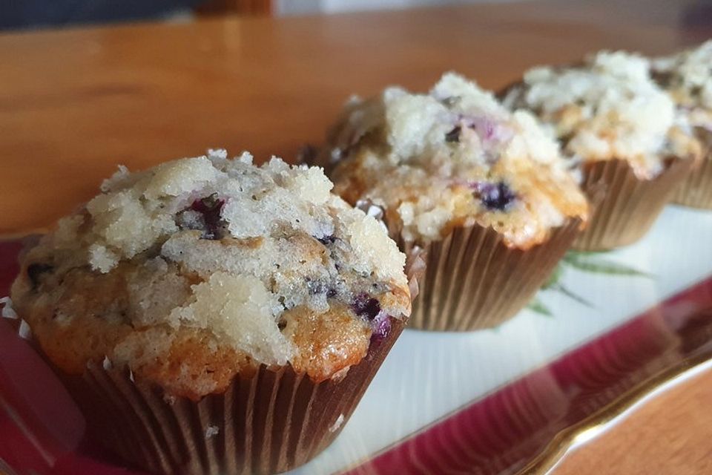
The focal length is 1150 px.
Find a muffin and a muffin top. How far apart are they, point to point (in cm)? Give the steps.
Muffin: at (459, 196), depth ~ 27.8 cm
Muffin top: at (213, 275), depth ~ 22.8 cm
Difference across the image ~ 5.6 cm
Depth difference = 27.8 - 22.8 = 5.0 cm
Total distance = sqrt(difference across the image**2 + depth difference**2) = sqrt(5.6**2 + 5.0**2) = 7.5 cm
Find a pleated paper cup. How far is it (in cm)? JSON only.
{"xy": [481, 276], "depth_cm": 28.7}
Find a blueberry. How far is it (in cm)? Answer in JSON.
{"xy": [495, 195], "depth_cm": 28.2}
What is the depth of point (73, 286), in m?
0.233
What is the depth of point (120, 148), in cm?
37.0
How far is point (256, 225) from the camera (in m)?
0.236
